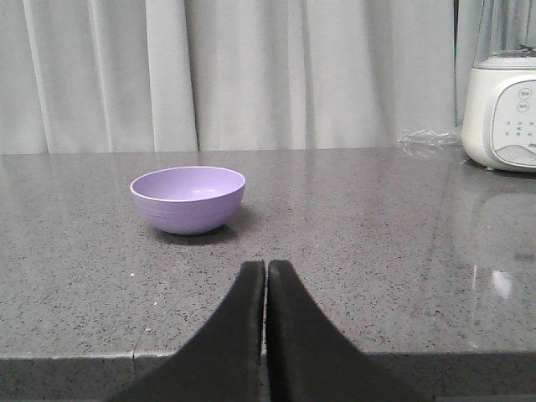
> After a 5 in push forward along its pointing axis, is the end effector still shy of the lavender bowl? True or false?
true
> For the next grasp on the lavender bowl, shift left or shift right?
left
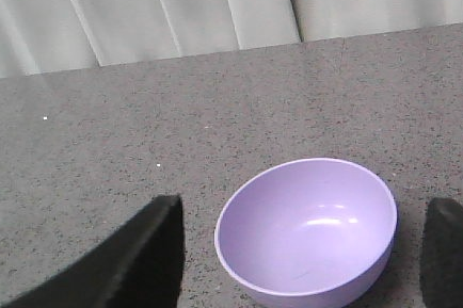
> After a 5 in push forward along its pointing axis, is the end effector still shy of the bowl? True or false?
true
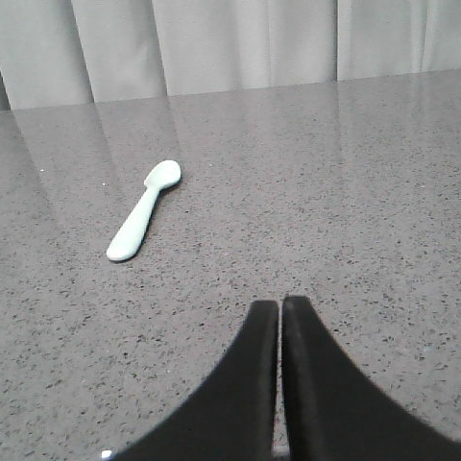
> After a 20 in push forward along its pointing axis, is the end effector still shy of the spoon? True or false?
false
